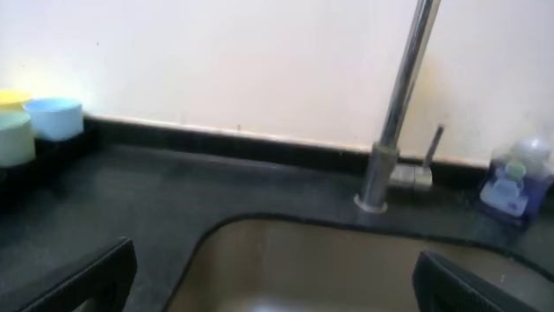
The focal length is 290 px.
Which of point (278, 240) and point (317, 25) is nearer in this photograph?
point (278, 240)

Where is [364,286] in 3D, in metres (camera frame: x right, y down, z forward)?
(0.093, 0.137, 0.301)

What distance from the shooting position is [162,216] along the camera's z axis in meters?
0.361

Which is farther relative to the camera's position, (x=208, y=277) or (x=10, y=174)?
(x=10, y=174)

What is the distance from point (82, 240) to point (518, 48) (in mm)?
640

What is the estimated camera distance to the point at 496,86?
453mm

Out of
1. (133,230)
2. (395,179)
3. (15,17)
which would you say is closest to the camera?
(133,230)

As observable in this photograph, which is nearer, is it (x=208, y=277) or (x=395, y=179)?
(x=208, y=277)

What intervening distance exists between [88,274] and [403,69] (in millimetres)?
373

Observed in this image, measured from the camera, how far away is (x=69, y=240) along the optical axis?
0.314 m

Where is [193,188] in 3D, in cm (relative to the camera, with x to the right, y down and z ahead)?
(-12.3, 4.8, 42.2)

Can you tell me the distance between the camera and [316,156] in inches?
19.38

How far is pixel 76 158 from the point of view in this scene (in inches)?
17.84

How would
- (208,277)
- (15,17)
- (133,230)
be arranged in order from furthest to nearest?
1. (15,17)
2. (133,230)
3. (208,277)

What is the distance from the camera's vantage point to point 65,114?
43.8cm

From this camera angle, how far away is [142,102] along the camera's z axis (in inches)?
19.80

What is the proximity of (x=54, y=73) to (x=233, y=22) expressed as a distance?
1.082 feet

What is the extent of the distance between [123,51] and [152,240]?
1.063 feet

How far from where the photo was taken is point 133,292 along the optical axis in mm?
259

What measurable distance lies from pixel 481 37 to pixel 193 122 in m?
0.474

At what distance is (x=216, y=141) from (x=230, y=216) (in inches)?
6.73

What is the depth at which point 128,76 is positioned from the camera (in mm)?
485

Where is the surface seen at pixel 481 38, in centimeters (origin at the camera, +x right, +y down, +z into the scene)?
(30.3, -17.4, 42.8)
